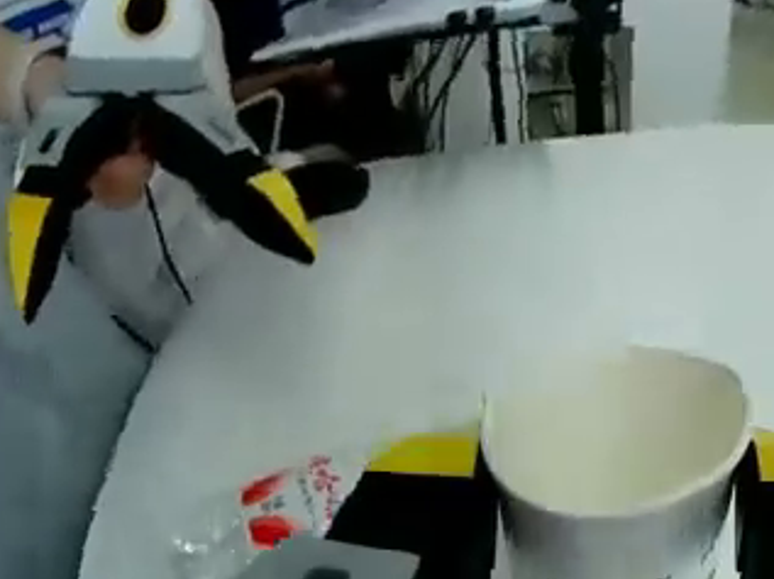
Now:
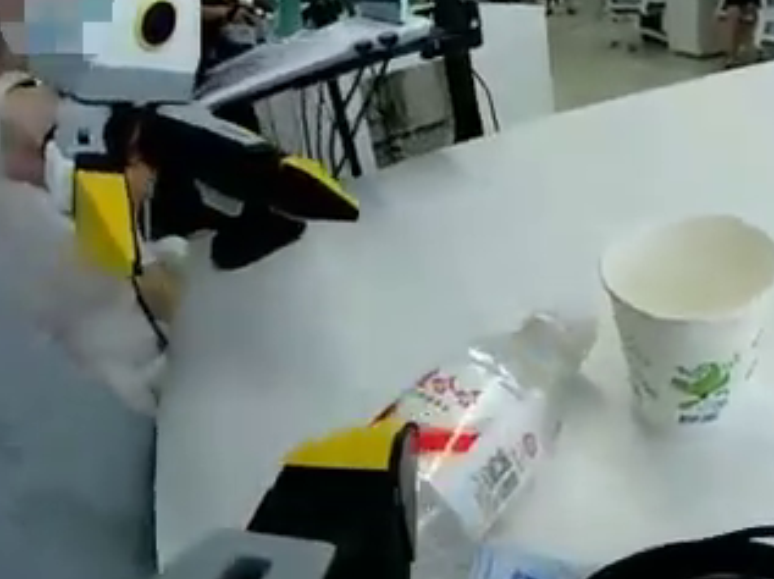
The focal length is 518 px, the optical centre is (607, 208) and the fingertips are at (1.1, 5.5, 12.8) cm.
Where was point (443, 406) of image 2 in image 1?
[310, 508]
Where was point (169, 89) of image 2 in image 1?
[166, 77]
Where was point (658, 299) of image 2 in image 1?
[539, 472]
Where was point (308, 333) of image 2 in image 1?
[306, 333]
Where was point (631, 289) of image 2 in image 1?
[503, 451]
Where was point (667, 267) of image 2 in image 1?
[581, 424]
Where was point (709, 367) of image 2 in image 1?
out of view
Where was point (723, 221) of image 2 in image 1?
[692, 364]
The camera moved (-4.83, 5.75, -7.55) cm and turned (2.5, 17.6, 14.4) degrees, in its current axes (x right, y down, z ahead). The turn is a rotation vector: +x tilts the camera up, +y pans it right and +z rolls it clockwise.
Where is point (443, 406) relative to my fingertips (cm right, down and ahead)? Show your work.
Same point in image 1: (310, 508)
Lens distortion: too large to triangulate
Estimated depth ≈ 16.7 cm
Right of the camera ≈ -5.8 cm
Down from the camera ≈ 7.0 cm
From the fingertips = (right, down, depth) - fingertips = (-5.8, 7.0, 16.7) - (1.1, 5.5, 12.8) = (-6.9, 1.5, 3.9) cm
Is that point where the fingertips would close? no
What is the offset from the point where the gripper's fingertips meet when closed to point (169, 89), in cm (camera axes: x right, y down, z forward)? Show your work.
Same point in image 1: (166, 77)
Lens distortion: too large to triangulate
Estimated depth ≈ 18.6 cm
Right of the camera ≈ -22.1 cm
Down from the camera ≈ -6.0 cm
From the fingertips = (right, down, depth) - fingertips = (-22.1, -6.0, 18.6) - (1.1, 5.5, 12.8) = (-23.2, -11.5, 5.8) cm
Is that point where the fingertips would close? no
